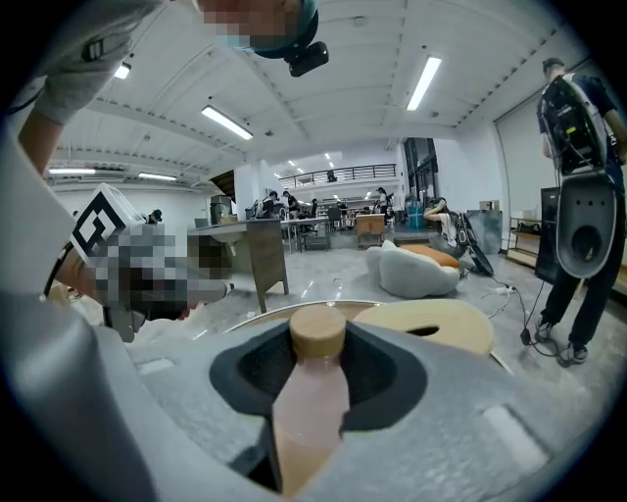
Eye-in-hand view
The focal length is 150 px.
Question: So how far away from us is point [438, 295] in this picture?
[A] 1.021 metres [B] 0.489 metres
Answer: A

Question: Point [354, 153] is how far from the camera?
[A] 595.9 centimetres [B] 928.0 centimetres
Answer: A

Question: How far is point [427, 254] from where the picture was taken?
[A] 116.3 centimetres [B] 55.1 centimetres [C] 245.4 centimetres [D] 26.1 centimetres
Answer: A

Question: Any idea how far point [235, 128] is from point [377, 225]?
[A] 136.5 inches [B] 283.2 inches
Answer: A

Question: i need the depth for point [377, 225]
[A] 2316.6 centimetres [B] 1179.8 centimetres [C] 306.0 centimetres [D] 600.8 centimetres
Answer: C

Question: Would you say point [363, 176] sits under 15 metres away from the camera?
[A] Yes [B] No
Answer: A

